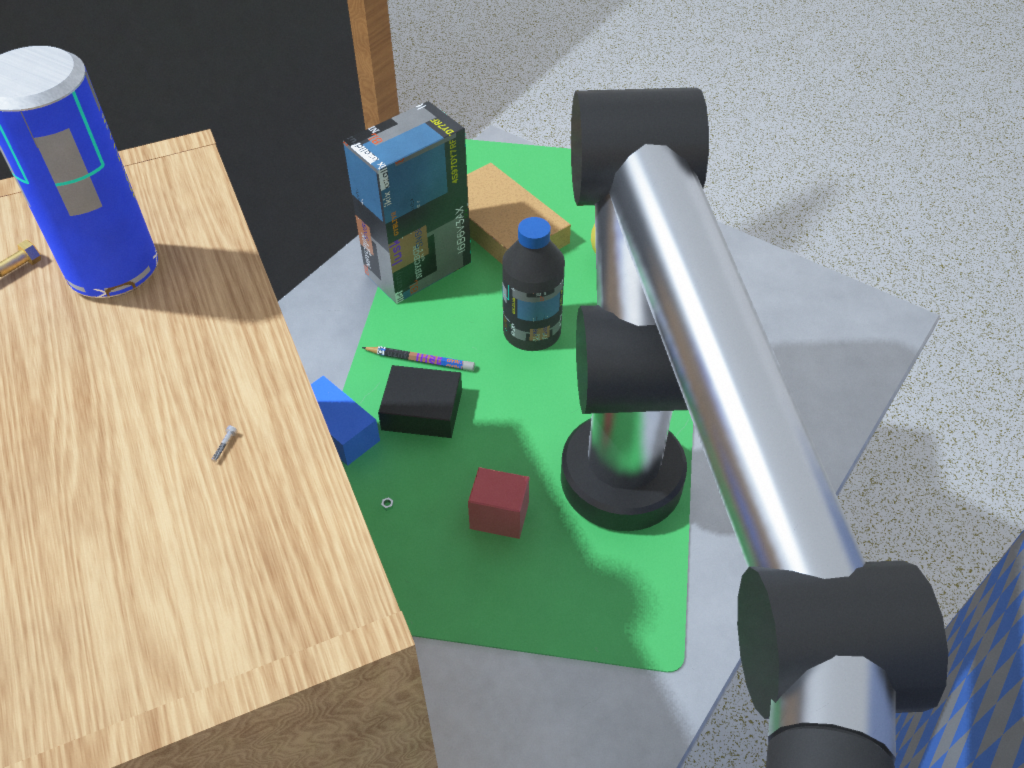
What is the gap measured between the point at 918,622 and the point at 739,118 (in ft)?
7.421

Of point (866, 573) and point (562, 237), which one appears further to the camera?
point (562, 237)

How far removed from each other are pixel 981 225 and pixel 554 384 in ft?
5.834

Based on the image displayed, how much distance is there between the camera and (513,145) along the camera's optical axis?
119.2 cm

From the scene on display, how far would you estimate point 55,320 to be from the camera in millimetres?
542

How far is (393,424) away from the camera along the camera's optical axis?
897 mm

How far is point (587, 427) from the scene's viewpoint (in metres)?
0.866

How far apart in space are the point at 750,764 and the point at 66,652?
130.4 cm

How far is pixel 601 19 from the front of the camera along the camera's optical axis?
290.0 cm

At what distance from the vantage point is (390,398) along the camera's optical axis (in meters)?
0.896

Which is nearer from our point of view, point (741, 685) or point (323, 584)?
point (323, 584)

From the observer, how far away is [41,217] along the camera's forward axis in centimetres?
50.5

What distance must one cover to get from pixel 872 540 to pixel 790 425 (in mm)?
1284

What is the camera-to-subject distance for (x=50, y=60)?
470 mm

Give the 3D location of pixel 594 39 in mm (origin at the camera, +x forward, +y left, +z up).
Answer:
(2828, -245, 1024)

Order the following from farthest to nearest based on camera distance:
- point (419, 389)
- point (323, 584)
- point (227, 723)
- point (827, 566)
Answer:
point (419, 389) > point (827, 566) > point (323, 584) > point (227, 723)

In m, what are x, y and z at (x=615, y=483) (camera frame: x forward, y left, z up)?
(0.819, -0.089, -0.086)

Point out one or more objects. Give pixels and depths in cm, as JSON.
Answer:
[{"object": "can", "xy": [72, 172], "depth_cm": 48.3}, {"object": "bolt", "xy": [224, 442], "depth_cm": 48.2}]
